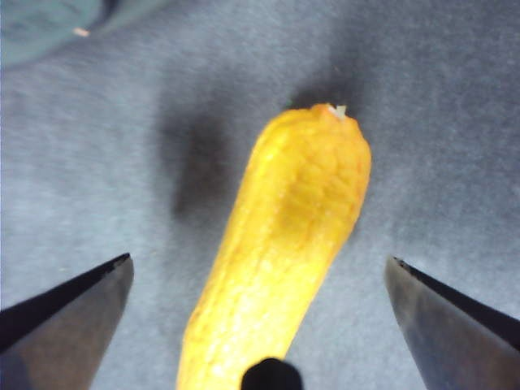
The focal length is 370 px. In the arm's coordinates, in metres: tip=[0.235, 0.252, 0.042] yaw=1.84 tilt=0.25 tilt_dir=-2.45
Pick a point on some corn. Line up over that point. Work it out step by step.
Corn: at (276, 268)
Spot straight below the gripper: (269, 281)
Error right in the image ≈ 0.003 m
Error up in the image ≈ 0.007 m
Image right, in the arm's axes = (cos(yaw), sin(yaw)) = (cos(1.84), sin(1.84)) = (-0.266, 0.964)
Image up, in the arm's axes = (-sin(yaw), cos(yaw)) = (-0.964, -0.266)
Move = error right · image right + error up · image up = 0.003 · (-0.266, 0.964) + 0.007 · (-0.964, -0.266) = (-0.008, 0.001) m
Target = tip + move = (0.235, 0.252) + (-0.008, 0.001) = (0.227, 0.253) m
Length of the move = √((-0.008)² + 0.001²) = 0.008 m
Lined up before moving (within 0.02 m)? 0.008 < 0.02, so yes
